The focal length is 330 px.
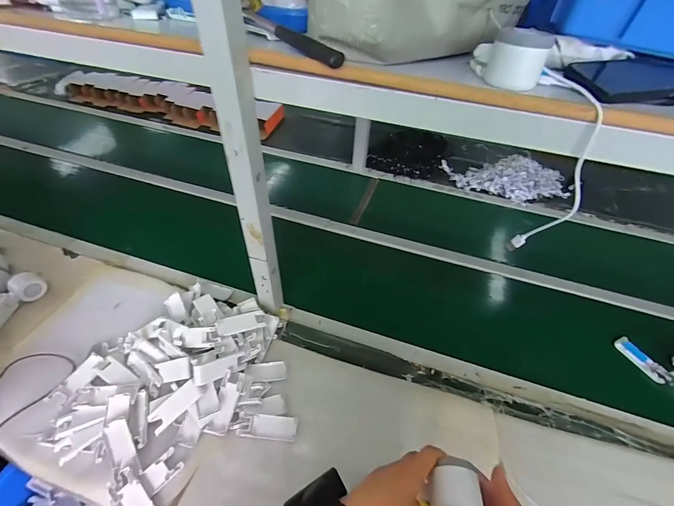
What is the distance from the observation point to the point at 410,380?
0.691 meters

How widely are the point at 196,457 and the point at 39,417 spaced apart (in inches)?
11.85

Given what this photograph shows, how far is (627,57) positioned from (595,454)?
0.664 m

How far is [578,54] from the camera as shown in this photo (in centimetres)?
41.5

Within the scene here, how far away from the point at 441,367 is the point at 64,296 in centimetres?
91.2

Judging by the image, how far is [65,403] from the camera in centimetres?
60.5

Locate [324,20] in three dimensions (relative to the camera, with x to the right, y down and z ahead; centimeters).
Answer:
(-1.5, -28.3, 40.4)

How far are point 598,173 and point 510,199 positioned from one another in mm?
364

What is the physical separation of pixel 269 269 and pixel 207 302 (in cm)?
17.2

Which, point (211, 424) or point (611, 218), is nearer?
point (211, 424)

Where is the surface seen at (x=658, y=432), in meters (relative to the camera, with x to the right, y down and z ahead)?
(0.616, 0.344, 0.635)

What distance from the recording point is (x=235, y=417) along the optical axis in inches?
23.69

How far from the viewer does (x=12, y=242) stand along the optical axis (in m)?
0.892

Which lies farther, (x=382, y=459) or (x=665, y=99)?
(x=382, y=459)

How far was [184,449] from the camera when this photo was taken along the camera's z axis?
0.565m

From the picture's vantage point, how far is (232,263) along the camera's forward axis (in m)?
0.846

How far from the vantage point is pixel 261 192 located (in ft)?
1.841

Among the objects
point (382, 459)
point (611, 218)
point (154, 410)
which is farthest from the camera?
point (611, 218)

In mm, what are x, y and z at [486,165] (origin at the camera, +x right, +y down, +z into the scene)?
(557, -327, 1238)

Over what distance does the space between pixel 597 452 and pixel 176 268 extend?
0.977m

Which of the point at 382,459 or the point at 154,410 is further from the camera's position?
the point at 154,410

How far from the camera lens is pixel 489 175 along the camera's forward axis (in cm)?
118.3

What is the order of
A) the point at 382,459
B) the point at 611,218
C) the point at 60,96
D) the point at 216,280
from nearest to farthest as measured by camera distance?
the point at 382,459 < the point at 216,280 < the point at 611,218 < the point at 60,96
